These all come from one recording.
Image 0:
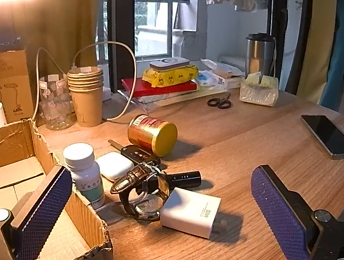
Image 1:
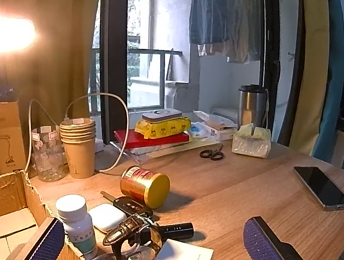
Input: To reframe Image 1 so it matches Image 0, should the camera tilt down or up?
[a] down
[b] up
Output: [a]
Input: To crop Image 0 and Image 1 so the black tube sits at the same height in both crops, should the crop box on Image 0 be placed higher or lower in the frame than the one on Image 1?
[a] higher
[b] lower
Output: [a]
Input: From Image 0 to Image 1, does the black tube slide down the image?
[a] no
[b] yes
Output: [b]
